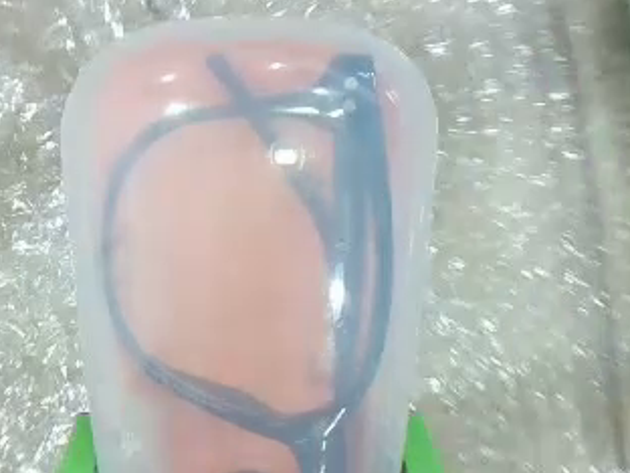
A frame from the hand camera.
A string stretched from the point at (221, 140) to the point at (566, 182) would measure 0.11 meters.
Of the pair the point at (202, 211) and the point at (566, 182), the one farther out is the point at (566, 182).
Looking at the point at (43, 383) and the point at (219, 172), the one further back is the point at (43, 383).
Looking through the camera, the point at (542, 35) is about 0.17 meters away.
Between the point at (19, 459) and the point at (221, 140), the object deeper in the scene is the point at (19, 459).
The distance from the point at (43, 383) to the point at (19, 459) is 0.03 meters.
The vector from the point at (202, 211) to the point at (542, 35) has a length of 0.10 meters.
